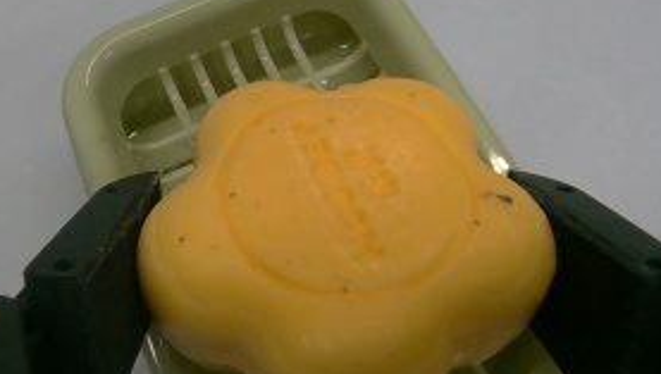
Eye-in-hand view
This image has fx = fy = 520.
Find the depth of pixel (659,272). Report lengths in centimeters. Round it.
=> around 7 cm
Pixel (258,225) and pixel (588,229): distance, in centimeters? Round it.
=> around 5 cm
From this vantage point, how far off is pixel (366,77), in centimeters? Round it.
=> around 14 cm
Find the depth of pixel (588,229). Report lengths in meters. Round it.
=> around 0.08 m
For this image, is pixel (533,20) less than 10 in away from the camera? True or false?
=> true
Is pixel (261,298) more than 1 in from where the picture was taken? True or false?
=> true
